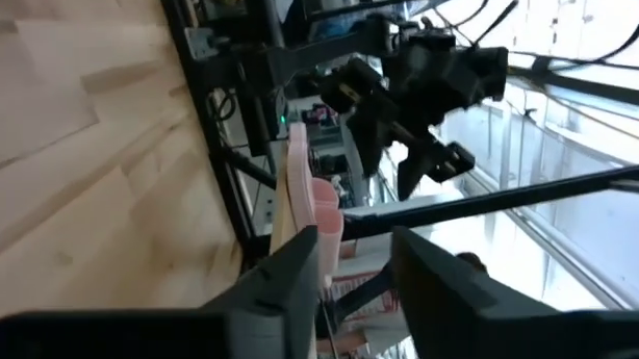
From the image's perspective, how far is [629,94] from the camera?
1.258 metres

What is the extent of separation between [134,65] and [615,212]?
2.926m

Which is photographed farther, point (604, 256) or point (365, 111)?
point (604, 256)

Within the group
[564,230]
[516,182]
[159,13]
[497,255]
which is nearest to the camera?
[159,13]

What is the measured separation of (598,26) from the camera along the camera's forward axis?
6.891 ft

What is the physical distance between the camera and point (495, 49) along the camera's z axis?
36.9cm

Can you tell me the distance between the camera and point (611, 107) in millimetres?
1354

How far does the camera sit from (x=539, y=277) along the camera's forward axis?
3010 mm

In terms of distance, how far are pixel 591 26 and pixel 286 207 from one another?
8.912ft

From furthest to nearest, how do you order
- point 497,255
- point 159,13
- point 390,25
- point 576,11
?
point 497,255 → point 576,11 → point 390,25 → point 159,13

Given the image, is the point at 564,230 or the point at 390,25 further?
the point at 564,230

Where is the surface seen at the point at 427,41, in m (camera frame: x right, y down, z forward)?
(0.139, -0.179, 0.432)

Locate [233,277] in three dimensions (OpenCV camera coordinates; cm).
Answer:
(-16.2, 18.5, 63.7)

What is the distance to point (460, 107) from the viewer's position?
1.110 feet

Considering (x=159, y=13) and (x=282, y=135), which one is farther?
(x=282, y=135)

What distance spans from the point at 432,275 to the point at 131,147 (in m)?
0.386

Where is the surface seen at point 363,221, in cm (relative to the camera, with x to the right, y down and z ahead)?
(9.4, 8.8, 71.4)

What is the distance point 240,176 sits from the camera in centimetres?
69.5

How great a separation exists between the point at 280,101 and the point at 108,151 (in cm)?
70.0

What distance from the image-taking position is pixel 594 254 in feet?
7.991

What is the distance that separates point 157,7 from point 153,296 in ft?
1.384

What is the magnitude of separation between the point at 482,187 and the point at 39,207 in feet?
12.360

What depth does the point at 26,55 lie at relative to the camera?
0.256 m
